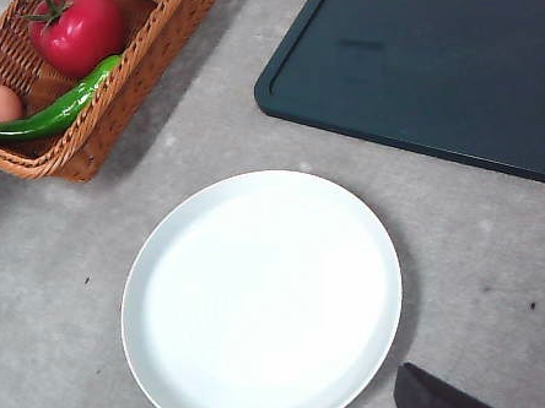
In my own camera frame, to point at the tomato at [76, 25] I have to go up.
In the gripper's forward direction, the gap from the tips to the green pepper measures 15.6 inches.
Relative to where the gripper currently aims, the green pepper lies 4.5 inches left and 0.3 inches up.
Aligning the TCP with the tomato at [76, 25] requires a shift to the left.
The tomato at [76, 25] lies ahead of the gripper tips, along the gripper axis, by 16.7 inches.
